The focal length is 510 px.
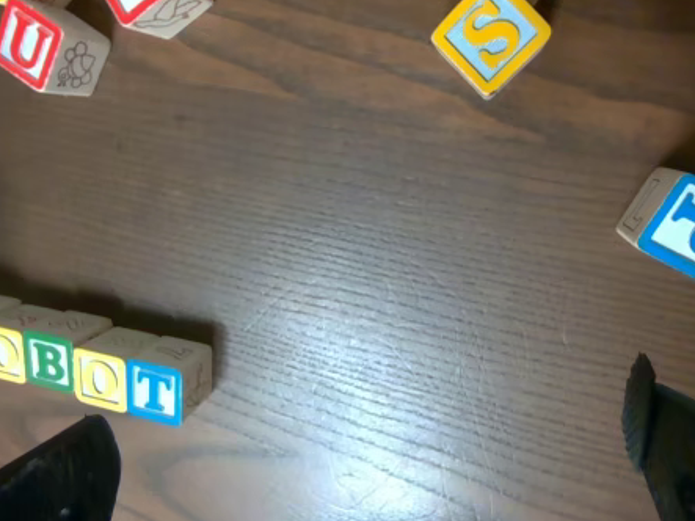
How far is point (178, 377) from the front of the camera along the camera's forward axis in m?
0.24

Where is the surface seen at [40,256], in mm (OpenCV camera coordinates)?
(-167, -2, 279)

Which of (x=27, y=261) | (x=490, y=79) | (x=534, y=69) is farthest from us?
(x=27, y=261)

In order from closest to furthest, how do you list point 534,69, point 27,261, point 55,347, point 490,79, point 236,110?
point 490,79
point 534,69
point 236,110
point 55,347
point 27,261

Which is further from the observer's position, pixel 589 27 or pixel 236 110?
pixel 236 110

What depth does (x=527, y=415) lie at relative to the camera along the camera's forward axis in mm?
230

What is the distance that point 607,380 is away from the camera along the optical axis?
21.7cm

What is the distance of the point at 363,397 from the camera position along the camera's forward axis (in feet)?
0.82

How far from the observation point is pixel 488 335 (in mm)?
226

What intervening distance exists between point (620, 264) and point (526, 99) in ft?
0.25

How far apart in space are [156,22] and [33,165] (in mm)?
112

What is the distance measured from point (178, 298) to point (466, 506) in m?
0.18

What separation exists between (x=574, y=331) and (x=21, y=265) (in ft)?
0.95

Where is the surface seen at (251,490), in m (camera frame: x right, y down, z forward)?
(-0.053, 0.127, 0.282)

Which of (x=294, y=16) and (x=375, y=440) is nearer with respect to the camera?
(x=294, y=16)

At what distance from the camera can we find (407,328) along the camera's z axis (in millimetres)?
235

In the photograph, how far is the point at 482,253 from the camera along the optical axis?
0.714 feet

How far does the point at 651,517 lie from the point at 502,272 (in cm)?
13.3

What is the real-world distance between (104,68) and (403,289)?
17.6 cm

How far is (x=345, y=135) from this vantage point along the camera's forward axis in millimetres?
220

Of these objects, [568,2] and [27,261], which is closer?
[568,2]

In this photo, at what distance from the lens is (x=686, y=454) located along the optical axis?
77 mm

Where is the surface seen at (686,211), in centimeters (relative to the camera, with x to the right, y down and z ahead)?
(11.4, -1.7, 16.7)
